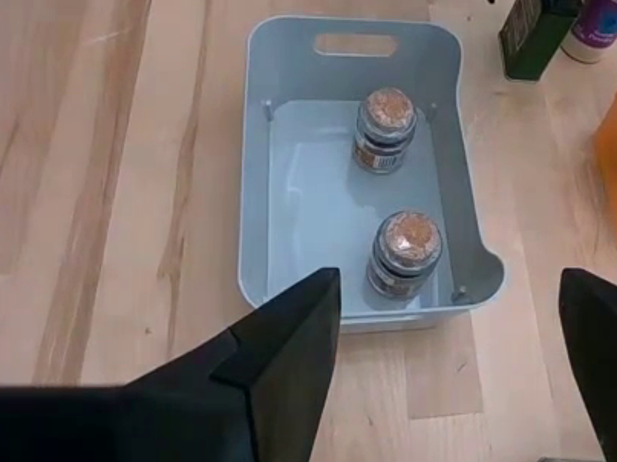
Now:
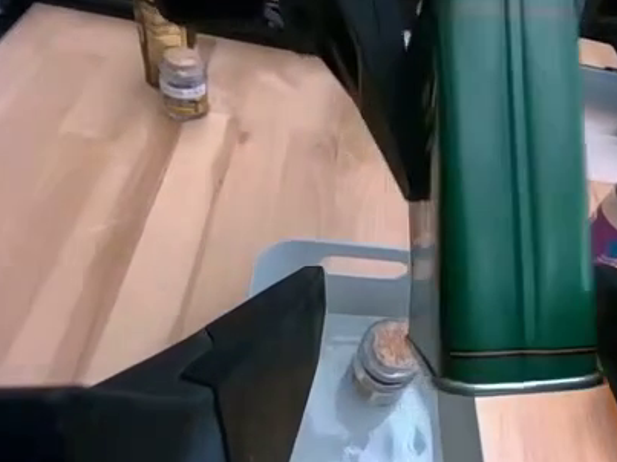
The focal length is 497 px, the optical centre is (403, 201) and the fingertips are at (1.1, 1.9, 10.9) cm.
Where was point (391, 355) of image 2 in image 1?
[387, 117]
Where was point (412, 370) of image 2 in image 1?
[411, 125]
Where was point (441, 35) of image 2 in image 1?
out of view
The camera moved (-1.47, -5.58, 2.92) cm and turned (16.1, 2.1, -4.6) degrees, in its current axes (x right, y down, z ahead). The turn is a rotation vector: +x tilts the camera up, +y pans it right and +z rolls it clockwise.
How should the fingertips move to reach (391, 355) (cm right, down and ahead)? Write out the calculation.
In image 1: (387, 117)
Lens distortion: small
Without the rotation = (387, 117) rotated by (-16.1, -2.1, 4.6) degrees = (370, 256)
Disparity in y = 256 - 355 = -99 px
Pixels from centre = 256 - 201 = 55 px
Depth = (focal length * move down - pixels from centre * move ahead) / disparity = (497 * (-5.58) - 55 * 2.92) / (-99) = (-2773.26 - 160.6) / (-99) = -2933.86 / (-99) = 29.6 cm
Right of the camera = (x - centre x) * depth / focal length = (391 - 403) * 29.6 / 497 = -0.7 cm
Down from the camera = (y - centre y) * depth / focal length = (355 - 201) * 29.6 / 497 = 9.2 cm
Offset = (right, down, depth) - fingertips = (-0.7, 9.2, 29.6) - (1.1, 1.9, 10.9) = (-1.8, 7.3, 18.7) cm
Between the fingers? no
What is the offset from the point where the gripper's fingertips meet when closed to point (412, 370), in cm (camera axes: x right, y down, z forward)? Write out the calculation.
In image 1: (411, 125)
Lens distortion: small
Without the rotation = (411, 125) rotated by (-16.1, -2.1, 4.6) degrees = (393, 266)
Disparity in y = 266 - 370 = -104 px
Pixels from centre = 266 - 201 = 65 px
Depth = (focal length * move down - pixels from centre * move ahead) / disparity = (497 * (-5.58) - 65 * 2.92) / (-104) = (-2773.26 - 189.8) / (-104) = -2963.06 / (-104) = 28.5 cm
Right of the camera = (x - centre x) * depth / focal length = (412 - 403) * 28.5 / 497 = 0.5 cm
Down from the camera = (y - centre y) * depth / focal length = (370 - 201) * 28.5 / 497 = 9.7 cm
Offset = (right, down, depth) - fingertips = (0.5, 9.7, 28.5) - (1.1, 1.9, 10.9) = (-0.6, 7.8, 17.6) cm
Between the fingers? no
